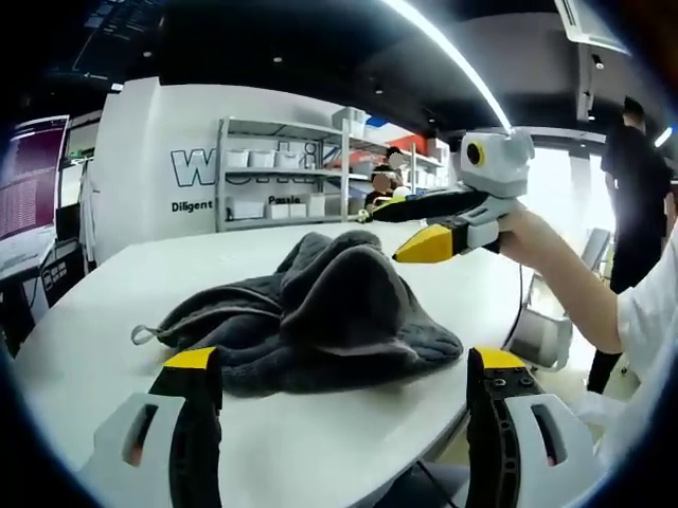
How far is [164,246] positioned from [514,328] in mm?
1089

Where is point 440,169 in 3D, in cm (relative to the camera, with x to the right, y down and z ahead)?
(222.7, -192.5, 455.4)

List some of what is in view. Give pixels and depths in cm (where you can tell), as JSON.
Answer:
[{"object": "chair", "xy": [540, 333]}, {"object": "round white table", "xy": [126, 307]}, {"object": "dark grey towel", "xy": [319, 307], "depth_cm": 16.7}]

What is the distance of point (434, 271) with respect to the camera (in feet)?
1.548

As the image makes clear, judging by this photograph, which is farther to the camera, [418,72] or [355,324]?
[418,72]

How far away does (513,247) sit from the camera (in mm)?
197

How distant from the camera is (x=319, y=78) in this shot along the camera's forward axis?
2412mm

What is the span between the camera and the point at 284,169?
2273 millimetres

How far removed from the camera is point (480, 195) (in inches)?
7.98

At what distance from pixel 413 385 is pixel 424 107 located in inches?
176.88

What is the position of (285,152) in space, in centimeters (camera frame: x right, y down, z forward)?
(-68.6, -120.6, 243.4)

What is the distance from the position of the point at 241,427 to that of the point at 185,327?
0.116 metres

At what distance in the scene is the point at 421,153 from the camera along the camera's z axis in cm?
465.1

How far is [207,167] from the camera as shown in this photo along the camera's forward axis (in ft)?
7.335

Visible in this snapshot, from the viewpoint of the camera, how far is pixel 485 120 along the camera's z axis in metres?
3.487

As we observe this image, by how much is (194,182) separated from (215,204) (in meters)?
0.407

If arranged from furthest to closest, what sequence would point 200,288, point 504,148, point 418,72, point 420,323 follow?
point 418,72 > point 200,288 > point 420,323 > point 504,148

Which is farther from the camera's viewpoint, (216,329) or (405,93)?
(405,93)
